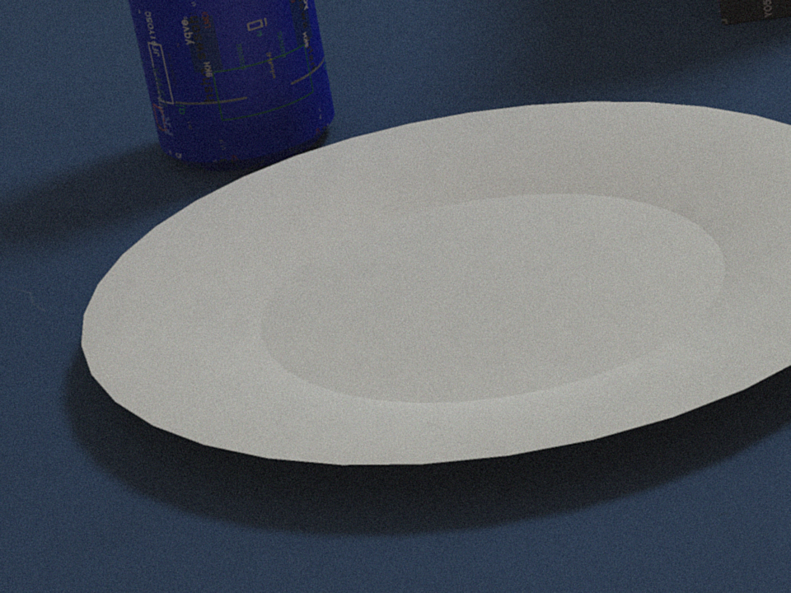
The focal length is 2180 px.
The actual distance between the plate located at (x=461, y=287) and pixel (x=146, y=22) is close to 16.9cm.
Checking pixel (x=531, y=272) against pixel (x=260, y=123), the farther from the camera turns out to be pixel (x=260, y=123).
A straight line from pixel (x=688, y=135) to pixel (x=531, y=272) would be 8.4cm long.
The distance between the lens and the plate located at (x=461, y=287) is 61.3cm.
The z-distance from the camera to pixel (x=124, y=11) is 92.4cm.
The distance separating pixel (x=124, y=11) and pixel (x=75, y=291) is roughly 28.7cm.
